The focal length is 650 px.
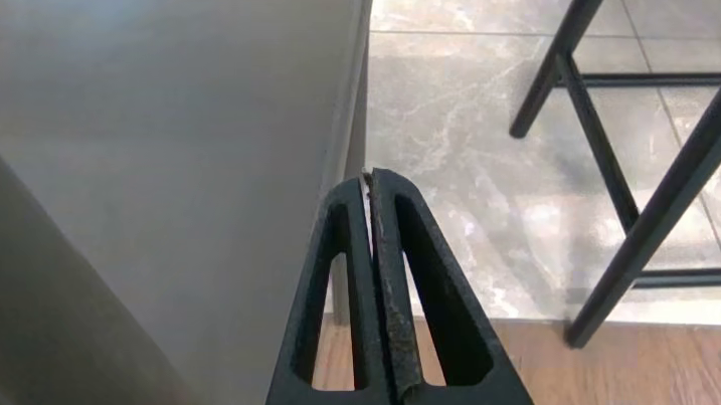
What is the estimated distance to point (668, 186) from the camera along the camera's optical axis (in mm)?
683

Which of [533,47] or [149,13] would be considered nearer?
[149,13]

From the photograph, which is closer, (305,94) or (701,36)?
(305,94)

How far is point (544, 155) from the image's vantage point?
1.08 metres

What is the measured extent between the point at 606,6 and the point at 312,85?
1.20m

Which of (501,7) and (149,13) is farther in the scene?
(501,7)

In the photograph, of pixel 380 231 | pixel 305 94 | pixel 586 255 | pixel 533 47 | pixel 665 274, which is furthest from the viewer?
pixel 533 47

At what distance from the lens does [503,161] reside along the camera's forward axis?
1075mm

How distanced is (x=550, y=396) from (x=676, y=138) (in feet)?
1.78

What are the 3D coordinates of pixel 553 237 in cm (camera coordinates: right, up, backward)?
(28.4, -5.2, -98.4)

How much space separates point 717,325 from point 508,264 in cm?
28.4

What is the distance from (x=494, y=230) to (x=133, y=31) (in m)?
0.73

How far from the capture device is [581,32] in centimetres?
90.7

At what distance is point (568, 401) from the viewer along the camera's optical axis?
829 millimetres

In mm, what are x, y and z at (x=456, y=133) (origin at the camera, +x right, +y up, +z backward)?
(158, 117, -1111)

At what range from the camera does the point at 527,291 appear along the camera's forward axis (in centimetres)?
92.4

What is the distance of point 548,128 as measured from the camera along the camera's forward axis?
1125mm

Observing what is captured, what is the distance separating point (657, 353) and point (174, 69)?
77.6cm

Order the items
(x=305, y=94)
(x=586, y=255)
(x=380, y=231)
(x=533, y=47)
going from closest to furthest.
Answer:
(x=380, y=231) < (x=305, y=94) < (x=586, y=255) < (x=533, y=47)

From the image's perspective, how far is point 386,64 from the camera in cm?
121.3

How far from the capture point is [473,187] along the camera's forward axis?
103.9cm

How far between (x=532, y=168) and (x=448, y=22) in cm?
39.0

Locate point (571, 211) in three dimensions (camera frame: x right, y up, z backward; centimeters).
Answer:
(32.0, -1.4, -101.5)
